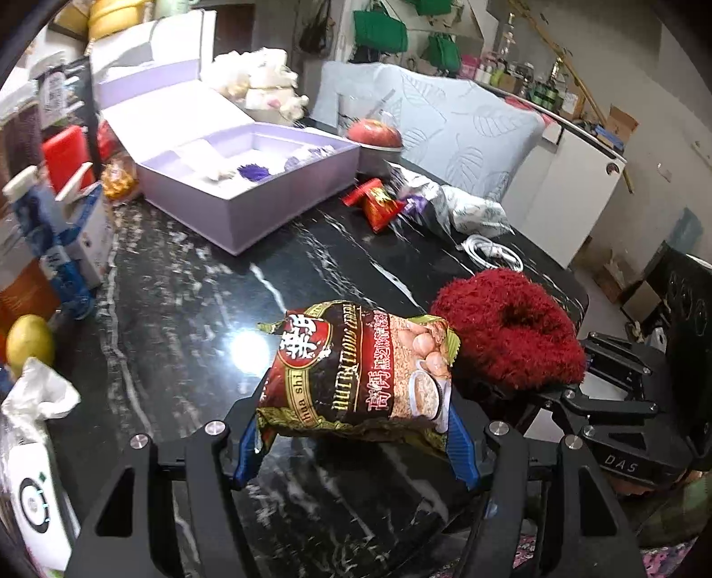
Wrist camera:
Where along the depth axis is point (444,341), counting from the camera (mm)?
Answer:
107 millimeters
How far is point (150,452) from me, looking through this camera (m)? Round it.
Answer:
0.05 meters
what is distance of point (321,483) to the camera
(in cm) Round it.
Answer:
12 centimeters
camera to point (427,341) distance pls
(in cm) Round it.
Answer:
10 centimeters
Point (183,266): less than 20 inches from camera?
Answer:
yep
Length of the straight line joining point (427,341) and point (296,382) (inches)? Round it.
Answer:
2 inches
